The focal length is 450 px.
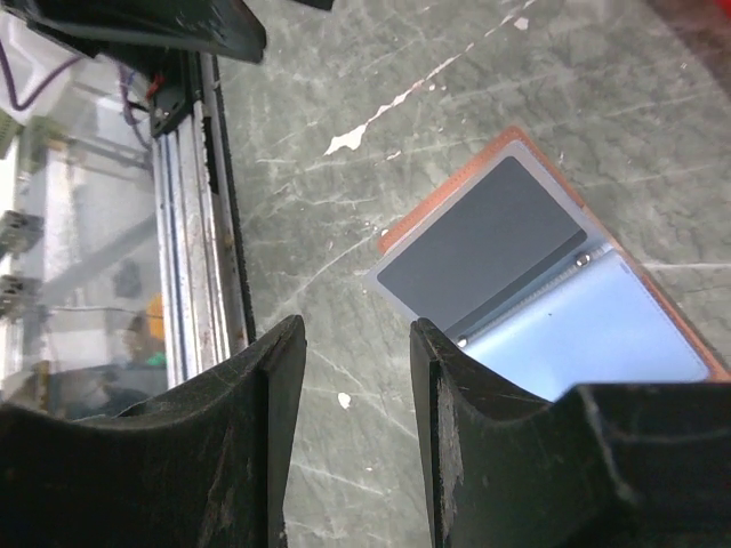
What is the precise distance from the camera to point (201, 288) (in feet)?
1.30

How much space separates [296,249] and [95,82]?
0.55 m

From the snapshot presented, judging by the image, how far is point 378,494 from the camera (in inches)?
10.12

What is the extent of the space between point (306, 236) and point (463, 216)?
0.458 ft

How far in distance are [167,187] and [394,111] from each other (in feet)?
0.92

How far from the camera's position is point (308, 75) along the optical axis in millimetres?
355

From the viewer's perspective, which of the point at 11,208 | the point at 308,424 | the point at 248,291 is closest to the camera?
the point at 308,424

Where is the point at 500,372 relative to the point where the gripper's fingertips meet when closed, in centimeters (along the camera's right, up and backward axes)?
(6.4, -3.2, -6.6)

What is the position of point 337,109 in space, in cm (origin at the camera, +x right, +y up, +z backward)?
(-2.7, 11.9, -32.9)

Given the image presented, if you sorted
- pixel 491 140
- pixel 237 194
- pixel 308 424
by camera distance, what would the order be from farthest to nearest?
1. pixel 237 194
2. pixel 308 424
3. pixel 491 140

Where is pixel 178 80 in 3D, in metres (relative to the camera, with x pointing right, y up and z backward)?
(-0.206, 0.200, -0.468)

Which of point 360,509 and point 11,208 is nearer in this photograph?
point 360,509

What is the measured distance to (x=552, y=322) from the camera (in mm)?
205

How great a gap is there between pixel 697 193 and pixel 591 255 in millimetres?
48

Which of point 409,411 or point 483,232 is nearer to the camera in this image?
point 483,232

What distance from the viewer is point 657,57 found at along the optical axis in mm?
205

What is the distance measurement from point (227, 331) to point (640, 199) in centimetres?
30.3

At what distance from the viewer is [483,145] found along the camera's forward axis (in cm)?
25.1

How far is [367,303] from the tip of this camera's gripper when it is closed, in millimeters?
135

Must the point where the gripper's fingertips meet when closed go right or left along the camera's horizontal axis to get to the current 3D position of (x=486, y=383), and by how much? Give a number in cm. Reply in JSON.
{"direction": "right", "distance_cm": 2.5}

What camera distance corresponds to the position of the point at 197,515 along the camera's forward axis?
6.9 cm

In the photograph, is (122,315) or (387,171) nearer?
(387,171)

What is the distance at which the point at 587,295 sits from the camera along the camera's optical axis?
7.80 inches

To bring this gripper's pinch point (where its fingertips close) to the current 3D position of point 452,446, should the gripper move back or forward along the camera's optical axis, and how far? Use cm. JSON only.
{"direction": "back", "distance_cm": 6.2}

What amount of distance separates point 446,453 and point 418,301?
0.15 meters

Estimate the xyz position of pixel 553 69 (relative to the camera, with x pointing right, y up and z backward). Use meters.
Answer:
(0.094, 0.106, -0.234)

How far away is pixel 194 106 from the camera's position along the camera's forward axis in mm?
458
